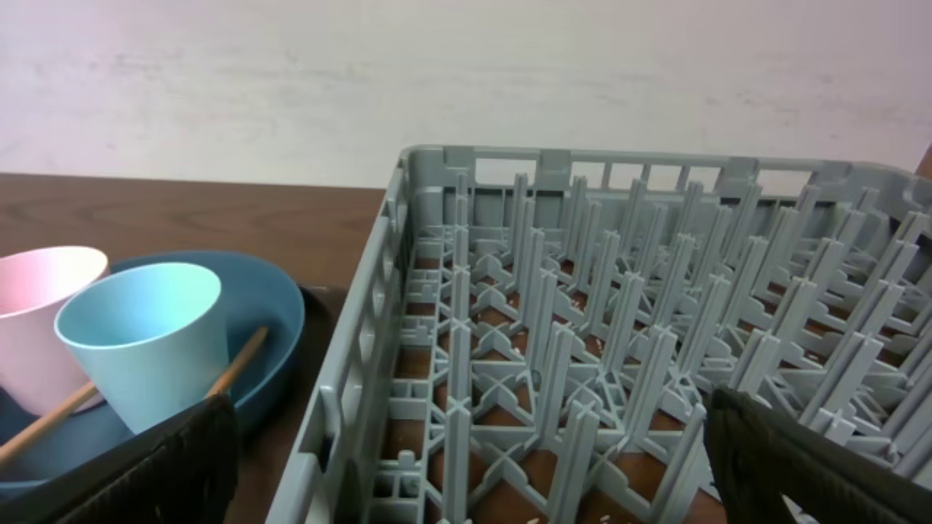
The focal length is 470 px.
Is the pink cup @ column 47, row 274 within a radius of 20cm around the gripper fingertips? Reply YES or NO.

NO

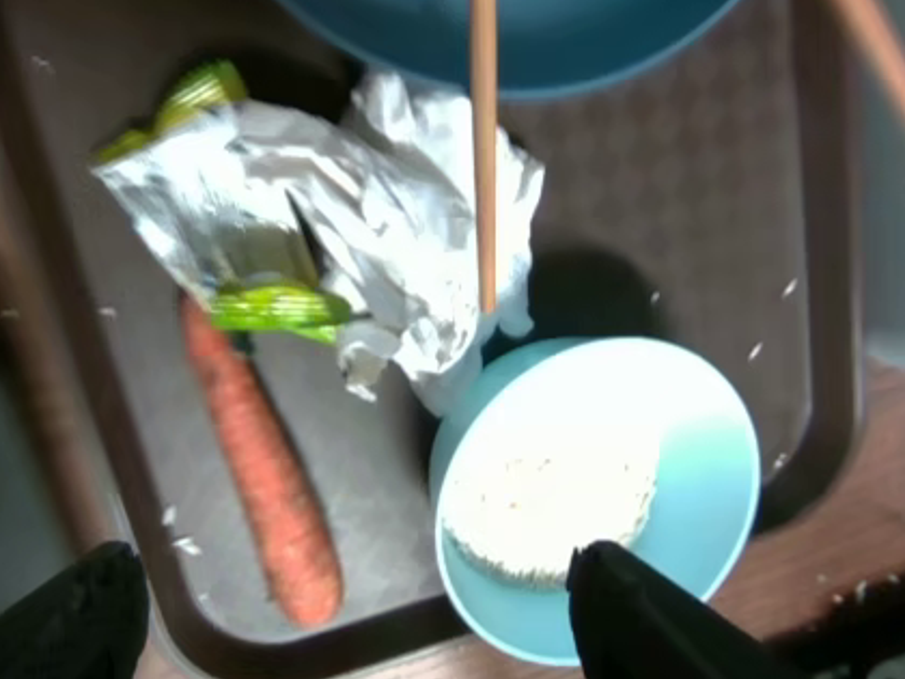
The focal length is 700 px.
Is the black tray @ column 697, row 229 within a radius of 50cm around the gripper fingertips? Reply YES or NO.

YES

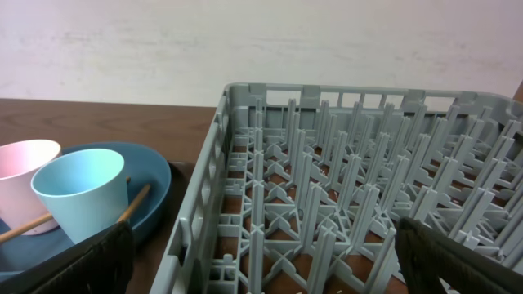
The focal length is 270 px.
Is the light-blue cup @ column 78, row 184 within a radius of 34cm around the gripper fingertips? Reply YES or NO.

YES

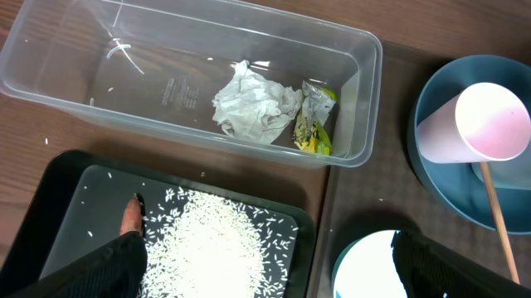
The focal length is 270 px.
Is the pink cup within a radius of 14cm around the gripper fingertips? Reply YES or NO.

NO

